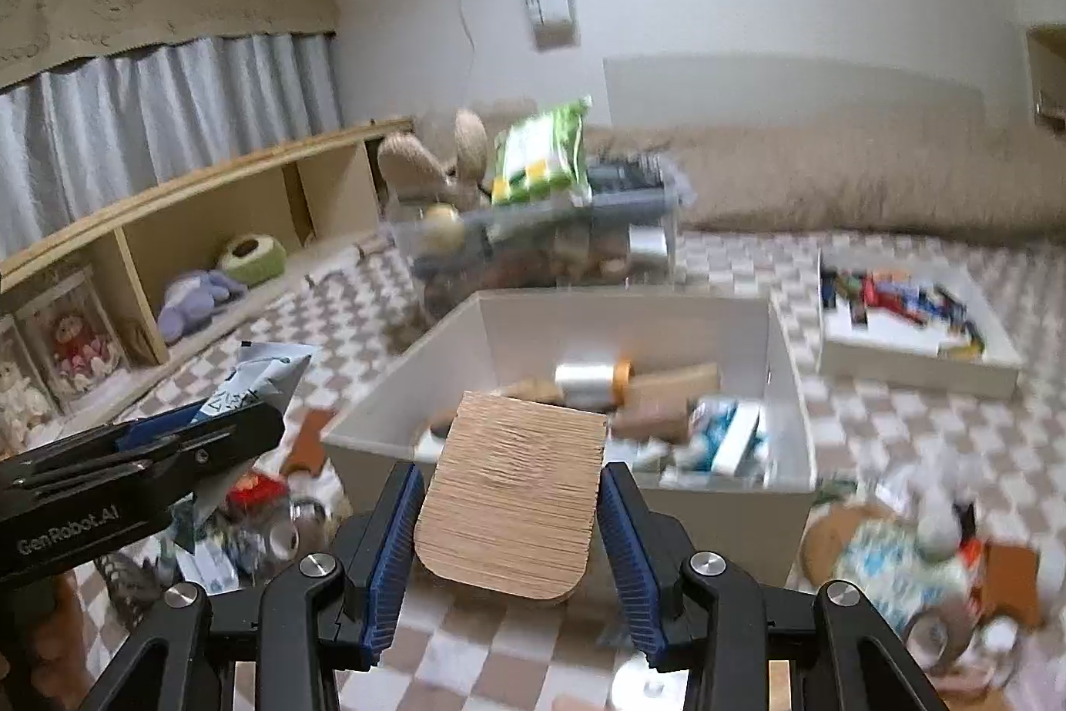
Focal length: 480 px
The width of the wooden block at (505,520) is 4.1 cm.
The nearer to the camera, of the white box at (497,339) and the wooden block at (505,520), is the wooden block.
